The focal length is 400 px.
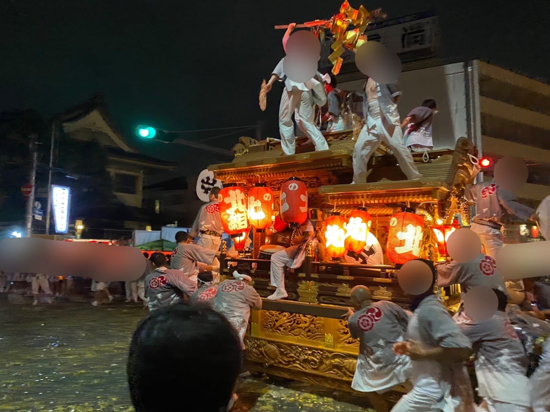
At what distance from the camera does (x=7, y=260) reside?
1.86m

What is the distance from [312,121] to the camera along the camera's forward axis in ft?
25.1

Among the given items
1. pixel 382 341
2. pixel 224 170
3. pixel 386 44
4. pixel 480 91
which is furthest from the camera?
pixel 386 44

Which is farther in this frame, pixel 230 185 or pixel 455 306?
pixel 230 185

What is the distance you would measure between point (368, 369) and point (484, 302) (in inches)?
52.7

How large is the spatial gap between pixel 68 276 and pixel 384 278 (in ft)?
14.7

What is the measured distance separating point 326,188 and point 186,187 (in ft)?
66.9

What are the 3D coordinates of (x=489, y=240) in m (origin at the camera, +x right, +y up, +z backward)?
(3.41, -0.55, -6.43)

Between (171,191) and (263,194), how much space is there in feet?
63.4

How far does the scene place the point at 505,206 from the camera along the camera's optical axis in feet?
20.5

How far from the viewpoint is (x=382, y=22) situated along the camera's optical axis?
1577cm

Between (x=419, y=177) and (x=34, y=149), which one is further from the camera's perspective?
(x=34, y=149)

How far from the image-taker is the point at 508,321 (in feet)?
12.9

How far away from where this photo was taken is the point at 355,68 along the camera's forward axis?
16.0 m

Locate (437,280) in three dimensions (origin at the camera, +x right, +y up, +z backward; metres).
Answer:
(2.06, -0.95, -5.10)

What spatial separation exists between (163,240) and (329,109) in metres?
10.4

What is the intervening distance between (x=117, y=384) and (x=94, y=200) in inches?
559

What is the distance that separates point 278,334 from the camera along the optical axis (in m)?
6.42

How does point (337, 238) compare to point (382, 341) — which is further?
point (337, 238)

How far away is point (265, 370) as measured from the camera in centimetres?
649

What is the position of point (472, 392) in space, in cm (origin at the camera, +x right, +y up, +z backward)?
(193, -182, -394)

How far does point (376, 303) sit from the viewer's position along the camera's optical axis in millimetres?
4281

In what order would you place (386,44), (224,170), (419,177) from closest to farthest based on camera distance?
1. (419,177)
2. (224,170)
3. (386,44)
